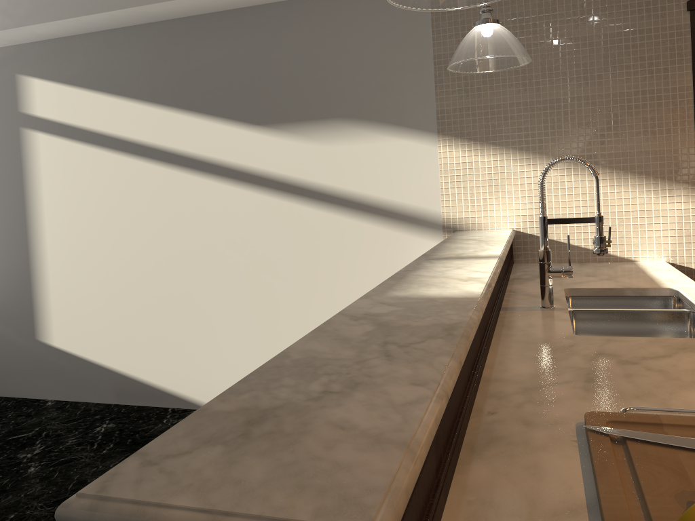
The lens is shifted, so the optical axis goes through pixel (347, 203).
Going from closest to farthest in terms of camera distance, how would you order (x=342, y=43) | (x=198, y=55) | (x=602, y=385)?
1. (x=602, y=385)
2. (x=342, y=43)
3. (x=198, y=55)

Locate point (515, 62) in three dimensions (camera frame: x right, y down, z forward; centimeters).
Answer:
(67, -56, 238)

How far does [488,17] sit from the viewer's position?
2.28 m

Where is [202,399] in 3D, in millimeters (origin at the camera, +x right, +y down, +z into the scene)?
(-927, 1250, 3833)

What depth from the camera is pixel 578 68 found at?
306cm

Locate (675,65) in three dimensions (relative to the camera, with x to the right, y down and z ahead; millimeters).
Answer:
(1602, -676, 2924)

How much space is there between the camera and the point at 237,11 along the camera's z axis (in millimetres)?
3628

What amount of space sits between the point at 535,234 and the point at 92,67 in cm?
300

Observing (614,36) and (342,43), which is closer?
(614,36)

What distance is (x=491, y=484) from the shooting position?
0.92 m

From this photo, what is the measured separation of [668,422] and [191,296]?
3.19m

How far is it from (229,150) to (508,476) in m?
3.01

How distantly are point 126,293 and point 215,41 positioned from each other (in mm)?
1747

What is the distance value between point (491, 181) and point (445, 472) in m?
2.47

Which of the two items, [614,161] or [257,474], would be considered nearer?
[257,474]

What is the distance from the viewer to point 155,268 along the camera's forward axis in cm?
389

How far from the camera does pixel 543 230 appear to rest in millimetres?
2085

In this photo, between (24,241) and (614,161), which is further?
(24,241)

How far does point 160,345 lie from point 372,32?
2.39 m

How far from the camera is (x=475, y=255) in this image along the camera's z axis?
2.21 meters

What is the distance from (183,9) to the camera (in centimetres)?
359

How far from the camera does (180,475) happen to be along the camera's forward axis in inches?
24.0

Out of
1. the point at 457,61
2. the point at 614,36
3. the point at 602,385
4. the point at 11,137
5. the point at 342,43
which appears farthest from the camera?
the point at 11,137
